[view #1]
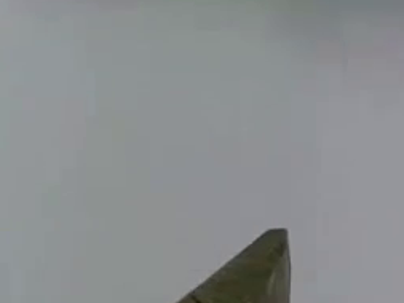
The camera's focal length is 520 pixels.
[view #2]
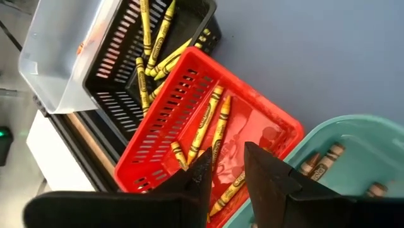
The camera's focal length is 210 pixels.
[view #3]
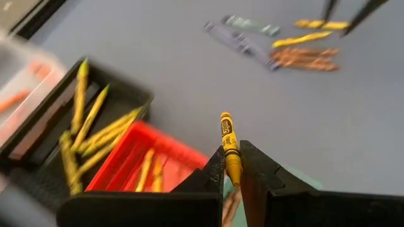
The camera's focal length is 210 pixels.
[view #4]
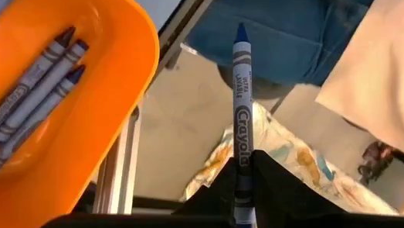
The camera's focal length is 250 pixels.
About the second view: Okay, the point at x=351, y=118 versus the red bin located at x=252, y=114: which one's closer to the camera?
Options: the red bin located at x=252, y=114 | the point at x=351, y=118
the point at x=351, y=118

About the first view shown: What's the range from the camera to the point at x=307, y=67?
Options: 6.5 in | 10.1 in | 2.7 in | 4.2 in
10.1 in

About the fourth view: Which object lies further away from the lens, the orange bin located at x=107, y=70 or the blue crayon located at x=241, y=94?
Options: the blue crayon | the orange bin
the orange bin

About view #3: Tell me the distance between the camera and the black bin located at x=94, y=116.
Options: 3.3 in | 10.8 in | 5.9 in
10.8 in

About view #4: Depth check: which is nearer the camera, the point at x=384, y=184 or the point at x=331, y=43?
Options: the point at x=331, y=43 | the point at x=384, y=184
the point at x=331, y=43

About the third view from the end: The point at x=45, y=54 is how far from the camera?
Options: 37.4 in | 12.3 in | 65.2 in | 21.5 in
12.3 in

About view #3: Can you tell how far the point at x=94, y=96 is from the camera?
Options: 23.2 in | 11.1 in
11.1 in

